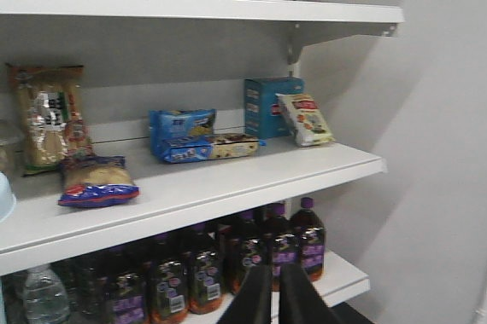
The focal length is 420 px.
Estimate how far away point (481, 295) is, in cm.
104.6
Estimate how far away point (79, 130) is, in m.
0.816
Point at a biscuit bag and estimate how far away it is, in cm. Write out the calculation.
Pixel: (46, 93)
Edge pixels: (44, 67), (56, 167)
Apparent size = sqrt((56 - 44)^2 + (167 - 67)^2) = 101 px
Physical size ≈ 18.6 cm
Distance = focal length * physical size / apparent size = 420 * 18.6 / 101 = 77.3 cm
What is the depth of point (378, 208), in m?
1.259
